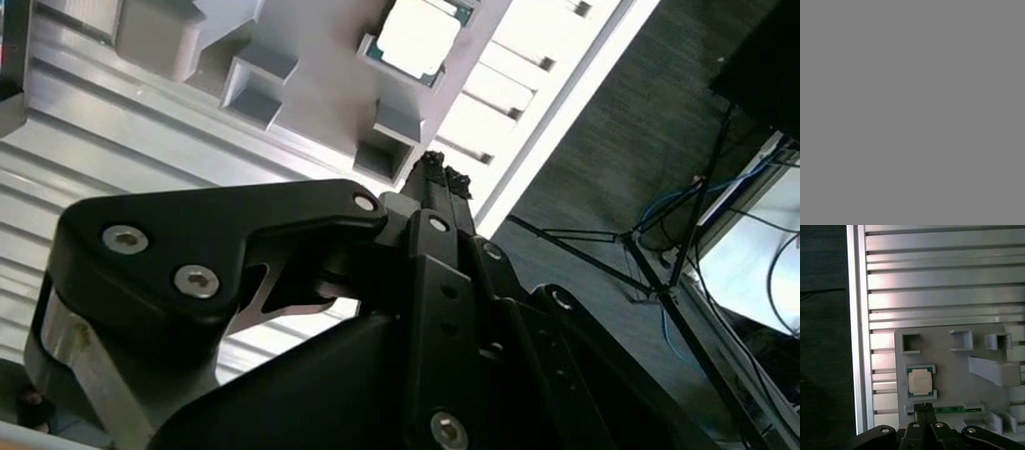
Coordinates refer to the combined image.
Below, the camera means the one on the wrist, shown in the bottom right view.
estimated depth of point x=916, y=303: 37 centimetres
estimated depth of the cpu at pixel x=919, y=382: 35 centimetres
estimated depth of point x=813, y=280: 123 centimetres
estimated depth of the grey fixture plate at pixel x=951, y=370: 36 centimetres
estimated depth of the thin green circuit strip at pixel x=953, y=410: 34 centimetres
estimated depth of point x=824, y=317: 122 centimetres
